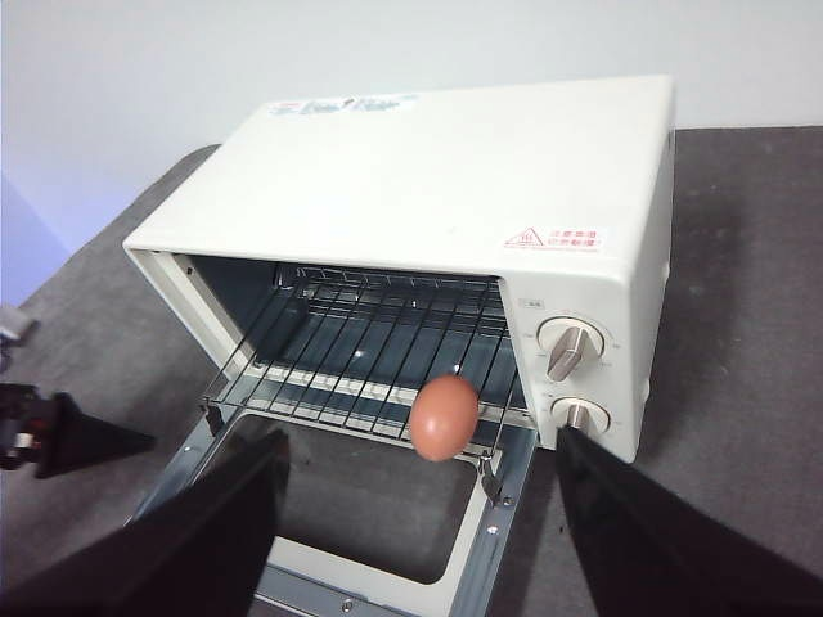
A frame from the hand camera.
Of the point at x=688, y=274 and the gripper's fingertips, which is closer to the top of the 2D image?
The point at x=688, y=274

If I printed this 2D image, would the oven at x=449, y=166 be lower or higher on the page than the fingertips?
Higher

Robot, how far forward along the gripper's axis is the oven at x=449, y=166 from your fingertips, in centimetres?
Around 28.6 cm

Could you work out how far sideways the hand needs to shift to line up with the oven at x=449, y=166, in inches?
Right by 0.7 in

